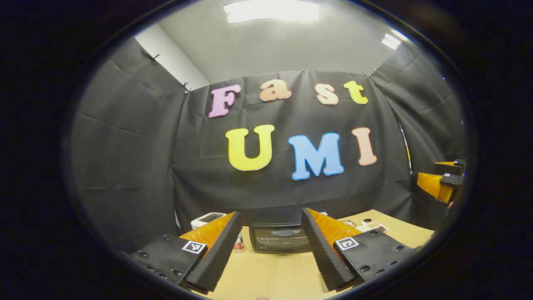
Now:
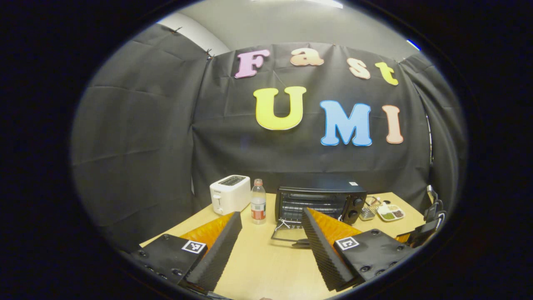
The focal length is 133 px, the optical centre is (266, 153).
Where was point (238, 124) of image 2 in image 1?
[214, 165]
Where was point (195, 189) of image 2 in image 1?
[180, 224]
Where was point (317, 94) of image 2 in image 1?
[285, 131]
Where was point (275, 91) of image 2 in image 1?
[245, 131]
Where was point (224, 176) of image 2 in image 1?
[204, 213]
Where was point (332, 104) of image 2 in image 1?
[300, 139]
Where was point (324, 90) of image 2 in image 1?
[292, 125]
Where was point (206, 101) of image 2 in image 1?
[183, 140]
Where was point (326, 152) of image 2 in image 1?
[298, 186]
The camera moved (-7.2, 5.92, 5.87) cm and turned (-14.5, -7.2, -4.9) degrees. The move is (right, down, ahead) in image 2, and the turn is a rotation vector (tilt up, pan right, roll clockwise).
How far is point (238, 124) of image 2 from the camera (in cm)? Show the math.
In image 1: (214, 165)
Lens distortion: small
Corrected for the turn = (214, 165) rotated by (14.5, 7.2, 4.9) degrees = (233, 128)
Disparity in x = 233 - 238 = -5 px, too small to triangulate
Depth by eye ≈ 88.0 cm
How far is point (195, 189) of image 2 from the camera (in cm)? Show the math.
In image 1: (180, 224)
Lens distortion: too large to triangulate
Depth by eye ≈ 99.0 cm
